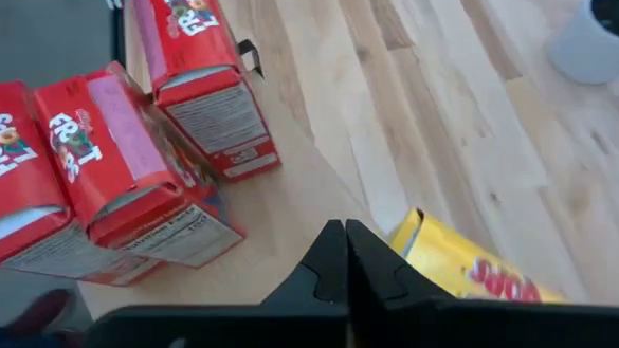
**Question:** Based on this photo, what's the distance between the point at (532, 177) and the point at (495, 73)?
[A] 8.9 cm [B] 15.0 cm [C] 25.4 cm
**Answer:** [B]

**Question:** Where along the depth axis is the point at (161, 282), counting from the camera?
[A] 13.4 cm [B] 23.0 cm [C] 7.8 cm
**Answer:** [B]

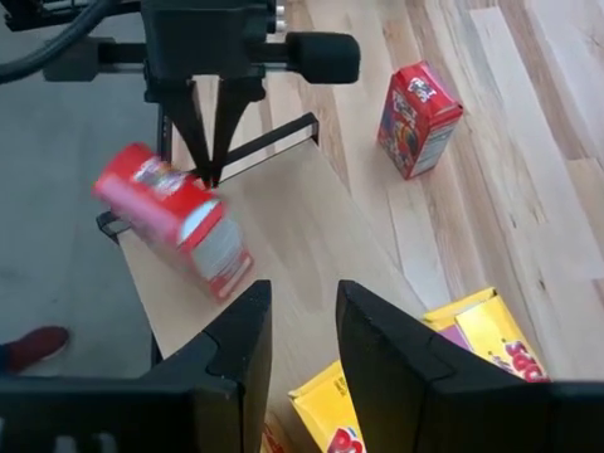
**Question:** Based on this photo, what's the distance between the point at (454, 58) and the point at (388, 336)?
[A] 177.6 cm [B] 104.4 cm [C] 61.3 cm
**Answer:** [C]

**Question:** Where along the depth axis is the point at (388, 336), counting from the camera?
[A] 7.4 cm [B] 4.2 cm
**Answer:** [A]

